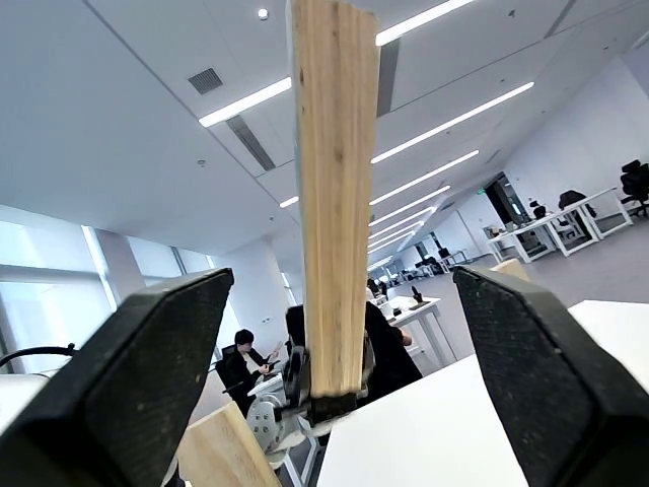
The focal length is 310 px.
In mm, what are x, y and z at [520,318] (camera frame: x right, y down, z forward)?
(40, 12, 66)

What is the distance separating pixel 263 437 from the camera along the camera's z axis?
0.346 metres

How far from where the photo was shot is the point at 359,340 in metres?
0.218

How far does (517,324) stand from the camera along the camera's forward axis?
0.067 meters

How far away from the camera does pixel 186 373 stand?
73mm

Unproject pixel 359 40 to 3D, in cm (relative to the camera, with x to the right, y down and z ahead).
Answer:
(1.2, -10.0, 14.1)

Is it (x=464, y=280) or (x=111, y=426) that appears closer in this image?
(x=111, y=426)

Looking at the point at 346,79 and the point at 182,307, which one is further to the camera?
the point at 346,79

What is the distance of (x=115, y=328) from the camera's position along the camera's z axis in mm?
59

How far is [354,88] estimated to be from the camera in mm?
150

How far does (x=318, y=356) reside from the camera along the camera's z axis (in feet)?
0.684

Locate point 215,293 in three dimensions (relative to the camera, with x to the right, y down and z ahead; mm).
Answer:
(-34, 10, 89)

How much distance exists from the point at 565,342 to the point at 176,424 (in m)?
0.081

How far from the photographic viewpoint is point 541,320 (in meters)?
0.061

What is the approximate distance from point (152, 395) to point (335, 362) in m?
0.163

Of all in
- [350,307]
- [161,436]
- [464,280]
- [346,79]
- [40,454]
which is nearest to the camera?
[40,454]

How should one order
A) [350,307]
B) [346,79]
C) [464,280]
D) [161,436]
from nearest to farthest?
[161,436] → [464,280] → [346,79] → [350,307]

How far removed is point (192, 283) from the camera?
78 mm

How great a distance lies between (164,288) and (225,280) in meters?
0.025

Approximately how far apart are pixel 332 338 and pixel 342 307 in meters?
0.023

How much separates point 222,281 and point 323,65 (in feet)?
0.349

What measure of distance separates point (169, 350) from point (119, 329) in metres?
0.012
